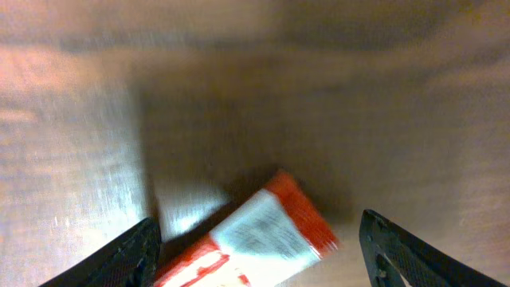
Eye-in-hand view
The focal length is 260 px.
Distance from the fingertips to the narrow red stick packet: 1 cm.
